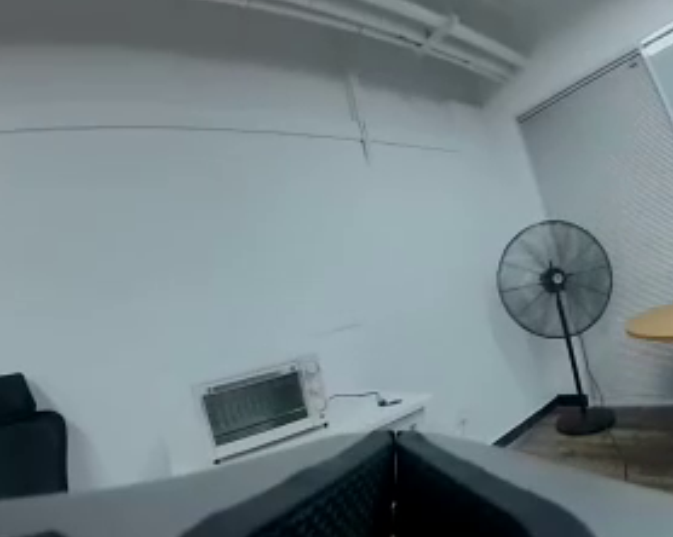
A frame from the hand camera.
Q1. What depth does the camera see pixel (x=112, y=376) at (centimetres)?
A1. 135.2 cm

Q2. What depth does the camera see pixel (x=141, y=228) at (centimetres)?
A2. 151.7 cm

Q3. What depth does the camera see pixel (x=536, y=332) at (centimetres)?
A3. 206.4 cm

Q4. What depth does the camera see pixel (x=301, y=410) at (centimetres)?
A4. 119.3 cm

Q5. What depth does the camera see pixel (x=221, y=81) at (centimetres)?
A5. 183.8 cm

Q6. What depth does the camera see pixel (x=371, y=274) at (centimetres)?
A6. 196.7 cm

